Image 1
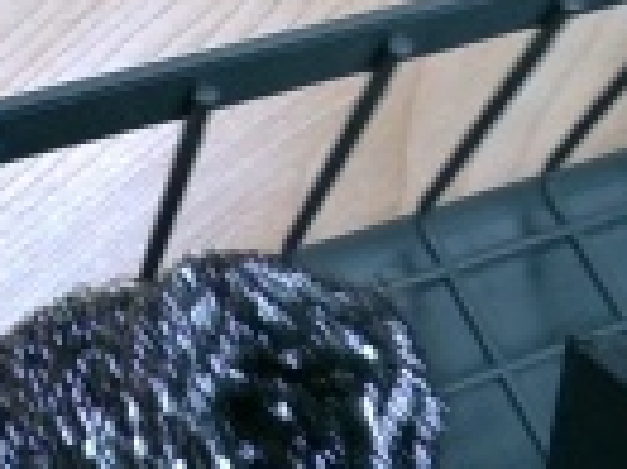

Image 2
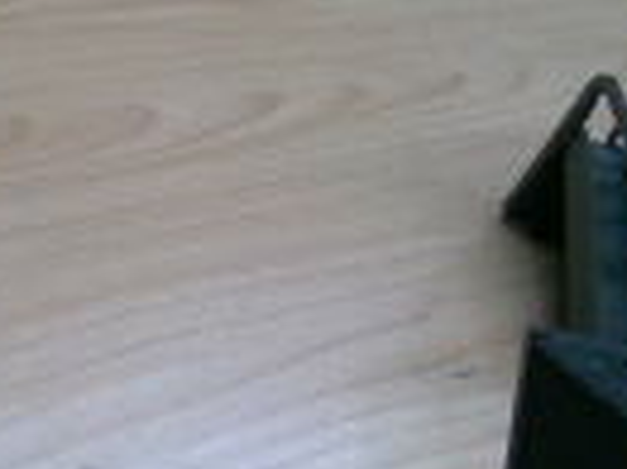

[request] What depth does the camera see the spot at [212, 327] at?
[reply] 280 millimeters
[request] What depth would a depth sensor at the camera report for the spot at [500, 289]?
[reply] 338 millimeters
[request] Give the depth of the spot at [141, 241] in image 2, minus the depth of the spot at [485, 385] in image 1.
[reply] 97 millimeters
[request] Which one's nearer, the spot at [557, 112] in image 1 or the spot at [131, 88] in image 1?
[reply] the spot at [131, 88] in image 1
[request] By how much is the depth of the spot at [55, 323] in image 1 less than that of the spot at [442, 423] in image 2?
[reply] 176 millimeters
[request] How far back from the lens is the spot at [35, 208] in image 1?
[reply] 224 millimeters
